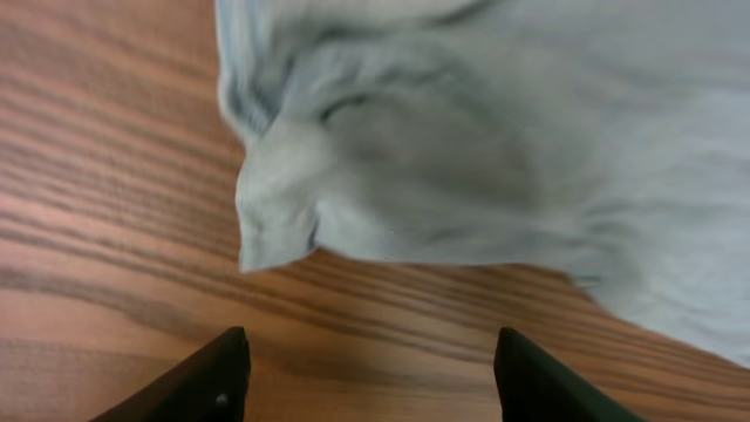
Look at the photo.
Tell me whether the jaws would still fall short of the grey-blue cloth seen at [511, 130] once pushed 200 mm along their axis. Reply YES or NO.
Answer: NO
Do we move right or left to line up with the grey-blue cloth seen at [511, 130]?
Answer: Right, as far as I can tell.
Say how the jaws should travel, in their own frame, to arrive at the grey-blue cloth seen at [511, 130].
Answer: Shift 60 mm to the right, 31 mm up and 94 mm forward.
